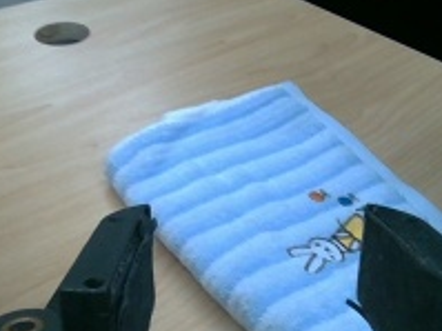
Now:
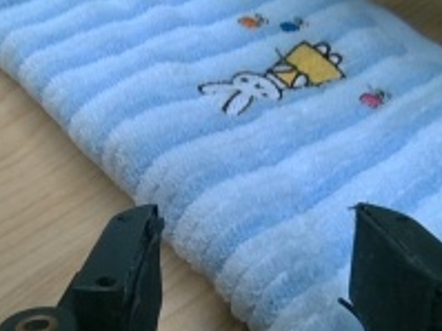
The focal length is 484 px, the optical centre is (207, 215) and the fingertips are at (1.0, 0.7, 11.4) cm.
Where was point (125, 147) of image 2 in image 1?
[247, 298]
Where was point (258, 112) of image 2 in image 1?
[329, 271]
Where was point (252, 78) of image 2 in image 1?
[322, 243]
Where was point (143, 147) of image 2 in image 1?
[260, 299]
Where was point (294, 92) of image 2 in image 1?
[352, 254]
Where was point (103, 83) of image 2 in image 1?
[224, 245]
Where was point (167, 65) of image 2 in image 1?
[266, 233]
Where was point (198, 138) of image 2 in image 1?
[294, 292]
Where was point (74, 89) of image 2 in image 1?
[204, 249]
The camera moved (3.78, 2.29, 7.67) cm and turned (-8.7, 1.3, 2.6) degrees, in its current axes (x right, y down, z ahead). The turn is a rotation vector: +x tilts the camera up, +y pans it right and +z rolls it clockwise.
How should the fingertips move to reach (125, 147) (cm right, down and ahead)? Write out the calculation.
Match in image 1: (247, 298)
Lens distortion: small
Without the rotation = (247, 298) rotated by (8.7, -1.3, -2.6) degrees = (237, 222)
Shift in x = 237 - 125 = 112 px
Pixels from centre = 237 - 207 = 30 px
Depth = (focal length * move right - pixels from centre * move ahead) / shift = (484 * 3.78 - 30 * 7.67) / 112 = (1829.52 - 230.1) / 112 = 1599.42 / 112 = 14.3 cm
Right of the camera = (x - centre x) * depth / focal length = (125 - 207) * 14.3 / 484 = -2.4 cm
Down from the camera = (y - centre y) * depth / focal length = (147 - 215) * 14.3 / 484 = -2.0 cm
Offset = (right, down, depth) - fingertips = (-2.4, -2.0, 14.3) - (1.0, 0.7, 11.4) = (-3.4, -2.7, 2.9) cm
Is that point where the fingertips would close? no
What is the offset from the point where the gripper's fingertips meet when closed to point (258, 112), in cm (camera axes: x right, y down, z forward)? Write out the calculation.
Match in image 1: (329, 271)
Lens distortion: small
Without the rotation = (329, 271) rotated by (8.7, -1.3, -2.6) degrees = (318, 192)
Shift in y = 192 - 112 = 80 px
Pixels from centre = 192 - 215 = -23 px
Depth = (focal length * move down - pixels from centre * move ahead) / shift = (484 * 2.29 - (-23) * 7.67) / 80 = (1108.36 - (-176.41)) / 80 = 1284.77 / 80 = 16.1 cm
Right of the camera = (x - centre x) * depth / focal length = (258 - 207) * 16.1 / 484 = 1.7 cm
Down from the camera = (y - centre y) * depth / focal length = (112 - 215) * 16.1 / 484 = -3.4 cm
Offset = (right, down, depth) - fingertips = (1.7, -3.4, 16.1) - (1.0, 0.7, 11.4) = (0.7, -4.1, 4.7) cm
Is that point where the fingertips would close? no
